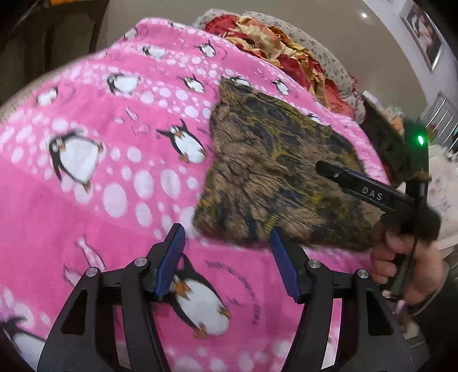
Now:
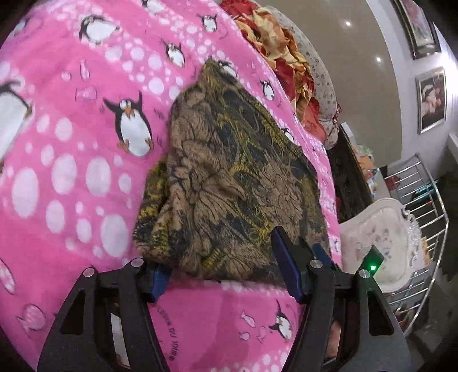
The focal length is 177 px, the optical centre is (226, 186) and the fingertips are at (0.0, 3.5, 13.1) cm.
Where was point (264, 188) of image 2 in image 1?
[306, 166]
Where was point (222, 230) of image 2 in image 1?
[277, 200]
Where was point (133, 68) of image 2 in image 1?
[168, 103]
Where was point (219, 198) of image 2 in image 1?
[269, 177]
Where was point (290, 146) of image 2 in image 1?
[320, 127]
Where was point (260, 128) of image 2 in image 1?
[287, 120]
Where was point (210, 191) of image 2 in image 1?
[259, 173]
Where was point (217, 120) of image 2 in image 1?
[248, 122]
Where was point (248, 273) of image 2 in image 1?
[309, 231]
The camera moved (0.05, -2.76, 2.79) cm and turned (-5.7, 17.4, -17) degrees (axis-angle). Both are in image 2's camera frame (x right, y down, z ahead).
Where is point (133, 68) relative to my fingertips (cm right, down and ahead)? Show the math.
Same point in image 1: (168, 103)
Lens distortion: too large to triangulate
Depth ≈ 11.8 cm
Right of the camera ≈ -8.5 cm
Down from the camera ≈ -10.8 cm
From the fingertips = (right, down, depth) - fingertips = (-8.5, -10.8, 11.8) - (0.0, 3.5, 13.1) = (-8.5, -14.3, -1.3) cm
Is that point where the fingertips would close? no
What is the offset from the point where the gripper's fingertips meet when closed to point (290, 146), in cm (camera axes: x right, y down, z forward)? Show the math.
Same point in image 1: (320, 127)
Lens distortion: too large to triangulate
Depth ≈ 33.4 cm
Right of the camera ≈ 13.0 cm
Down from the camera ≈ -8.2 cm
From the fingertips = (right, down, depth) - fingertips = (13.0, -8.2, 33.4) - (0.0, 3.5, 13.1) = (13.0, -11.7, 20.3) cm
Is that point where the fingertips would close? no
